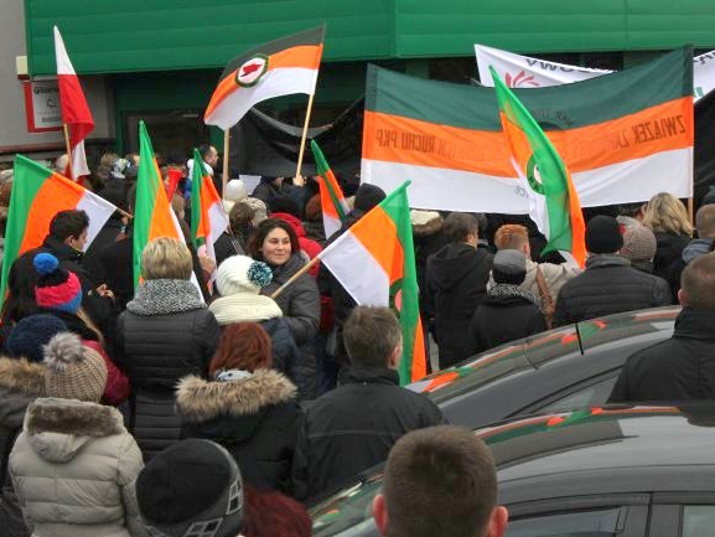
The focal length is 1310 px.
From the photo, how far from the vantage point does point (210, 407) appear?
5.03 m

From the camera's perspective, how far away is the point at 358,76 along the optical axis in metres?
17.4

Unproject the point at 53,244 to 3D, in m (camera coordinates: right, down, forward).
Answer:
(-1.78, -0.14, 7.71)

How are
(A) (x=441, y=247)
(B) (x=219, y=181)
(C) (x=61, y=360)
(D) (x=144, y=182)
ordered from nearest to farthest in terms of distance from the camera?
(C) (x=61, y=360), (D) (x=144, y=182), (A) (x=441, y=247), (B) (x=219, y=181)

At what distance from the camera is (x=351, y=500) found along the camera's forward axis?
409cm

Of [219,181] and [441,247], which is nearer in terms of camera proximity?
[441,247]

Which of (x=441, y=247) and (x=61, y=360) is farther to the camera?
(x=441, y=247)

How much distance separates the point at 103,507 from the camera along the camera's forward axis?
463cm

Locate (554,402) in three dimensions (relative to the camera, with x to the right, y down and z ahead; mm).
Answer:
(773, 525, 5154)

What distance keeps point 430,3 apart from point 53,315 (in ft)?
36.1

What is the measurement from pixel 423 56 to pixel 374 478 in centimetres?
1275

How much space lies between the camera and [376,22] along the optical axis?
1653cm

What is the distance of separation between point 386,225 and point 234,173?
7465mm

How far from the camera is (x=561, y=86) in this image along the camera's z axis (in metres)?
9.82

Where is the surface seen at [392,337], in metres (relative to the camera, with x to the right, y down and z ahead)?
(0.13, 0.27, 5.05)

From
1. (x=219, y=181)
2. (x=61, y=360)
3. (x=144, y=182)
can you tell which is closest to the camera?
(x=61, y=360)

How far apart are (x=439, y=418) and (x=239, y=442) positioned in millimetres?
798

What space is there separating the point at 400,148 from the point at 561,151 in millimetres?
1231

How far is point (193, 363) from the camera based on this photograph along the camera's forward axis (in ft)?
20.5

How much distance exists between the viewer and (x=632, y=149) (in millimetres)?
9589

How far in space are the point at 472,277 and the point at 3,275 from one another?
2.97 metres

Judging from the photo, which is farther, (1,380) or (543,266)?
(543,266)

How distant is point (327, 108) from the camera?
17860 millimetres
